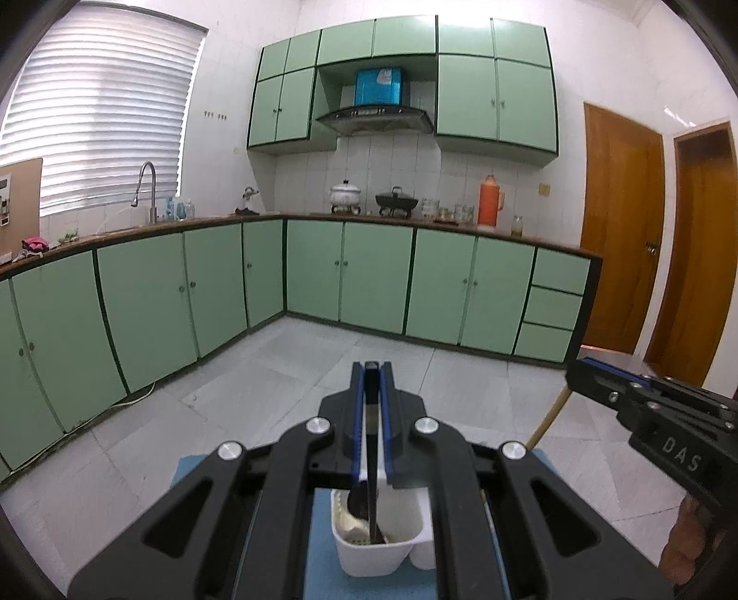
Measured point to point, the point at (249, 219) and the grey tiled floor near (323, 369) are 1.02m apart.
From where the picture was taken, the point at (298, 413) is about 1.15m away.
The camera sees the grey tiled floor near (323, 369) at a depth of 1.50m.
